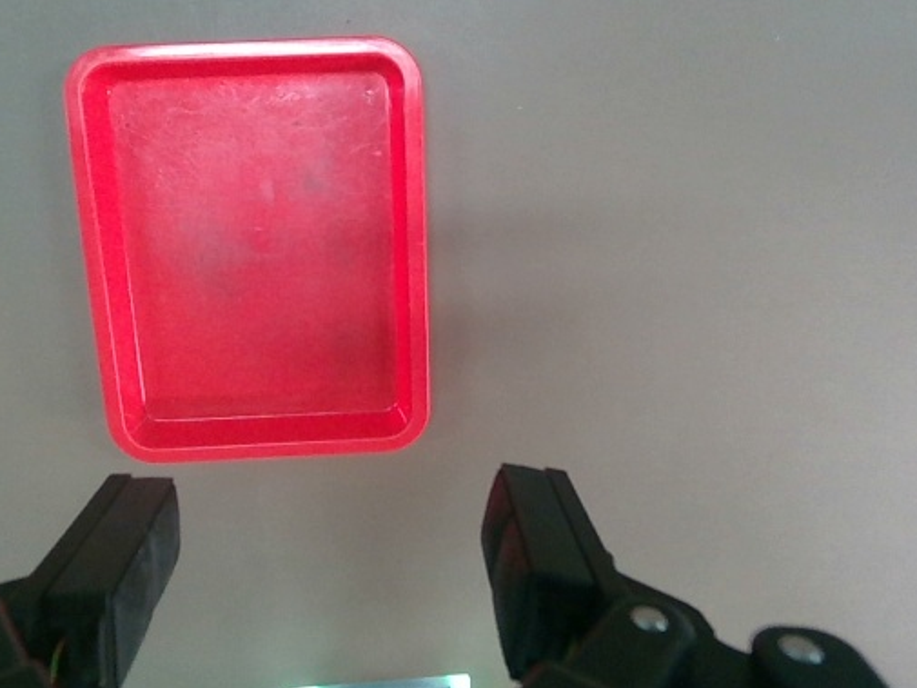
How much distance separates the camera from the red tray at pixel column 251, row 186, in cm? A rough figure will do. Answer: 56 cm
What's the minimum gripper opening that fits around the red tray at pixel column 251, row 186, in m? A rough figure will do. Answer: 0.26 m
